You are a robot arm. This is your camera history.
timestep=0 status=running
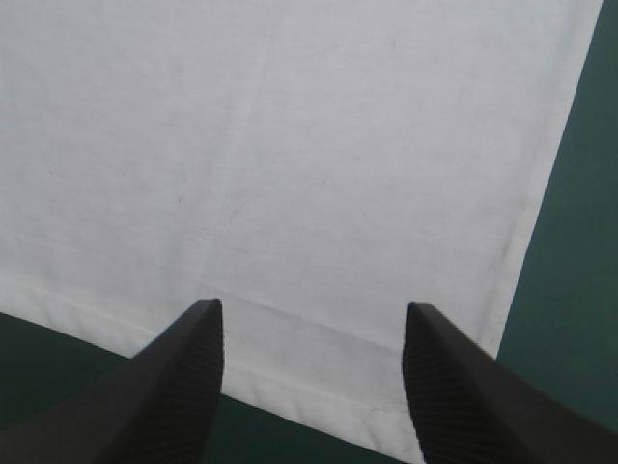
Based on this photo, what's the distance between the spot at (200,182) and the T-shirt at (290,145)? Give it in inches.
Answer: 2.2 in
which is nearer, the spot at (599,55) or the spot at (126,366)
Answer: The spot at (126,366)
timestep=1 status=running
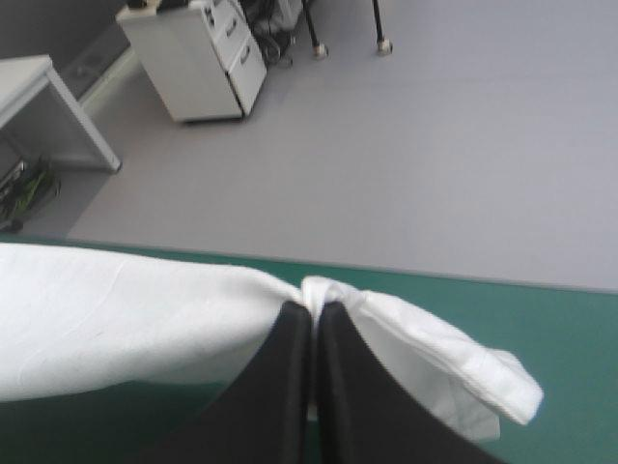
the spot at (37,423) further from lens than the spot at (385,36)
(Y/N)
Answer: N
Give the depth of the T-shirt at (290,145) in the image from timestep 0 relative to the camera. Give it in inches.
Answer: 10.5 in
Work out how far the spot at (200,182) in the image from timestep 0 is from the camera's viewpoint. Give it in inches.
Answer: 10.8 in
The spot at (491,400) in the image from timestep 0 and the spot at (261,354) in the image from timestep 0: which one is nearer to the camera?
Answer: The spot at (491,400) in the image from timestep 0
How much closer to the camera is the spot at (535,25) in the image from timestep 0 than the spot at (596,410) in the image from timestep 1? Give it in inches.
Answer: 7.5 in
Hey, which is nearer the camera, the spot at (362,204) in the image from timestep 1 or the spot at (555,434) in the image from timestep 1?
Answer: The spot at (555,434) in the image from timestep 1
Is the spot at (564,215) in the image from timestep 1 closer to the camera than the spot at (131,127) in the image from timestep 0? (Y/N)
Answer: N
